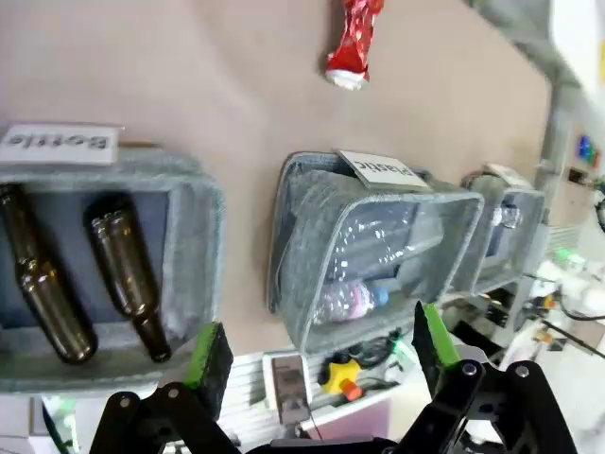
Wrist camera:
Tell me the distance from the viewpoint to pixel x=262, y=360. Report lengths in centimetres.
67.5 centimeters
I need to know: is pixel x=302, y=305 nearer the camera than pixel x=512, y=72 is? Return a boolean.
true
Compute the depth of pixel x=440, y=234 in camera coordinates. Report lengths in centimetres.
53.1 centimeters
